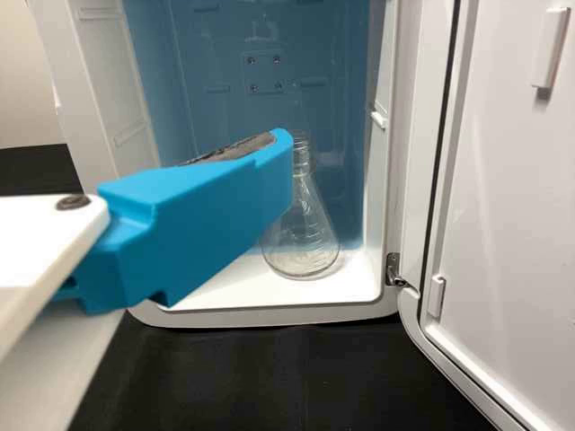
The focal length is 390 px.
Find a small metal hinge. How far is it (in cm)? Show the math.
Location: (393, 278)
Edge pixels: (396, 252), (396, 285)
Size in pixels = 285 − 252 = 33 px
Real size ≈ 2.8 cm
Distance = focal length × real size ÷ size in pixels = 390 × 2.8 ÷ 33 = 33.1 cm
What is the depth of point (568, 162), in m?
0.189
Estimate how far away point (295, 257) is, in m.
0.421
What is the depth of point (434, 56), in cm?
24.3
